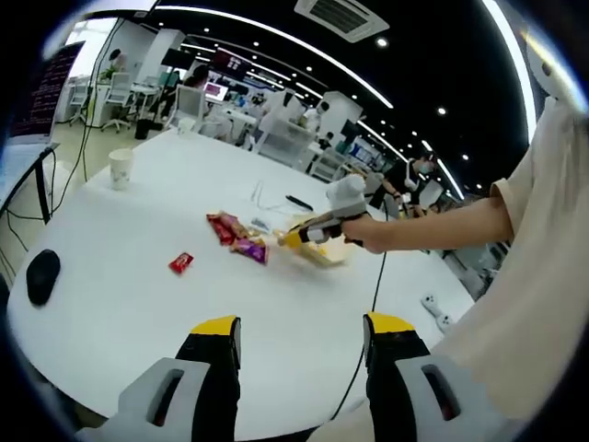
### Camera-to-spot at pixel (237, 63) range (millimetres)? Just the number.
1887

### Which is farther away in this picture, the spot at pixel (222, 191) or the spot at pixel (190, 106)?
spot at pixel (190, 106)

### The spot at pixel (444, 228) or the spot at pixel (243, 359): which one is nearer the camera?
spot at pixel (243, 359)

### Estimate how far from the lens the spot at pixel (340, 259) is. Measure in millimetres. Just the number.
538

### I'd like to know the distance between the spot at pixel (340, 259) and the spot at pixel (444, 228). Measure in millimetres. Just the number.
312

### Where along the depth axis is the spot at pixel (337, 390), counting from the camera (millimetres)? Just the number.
227

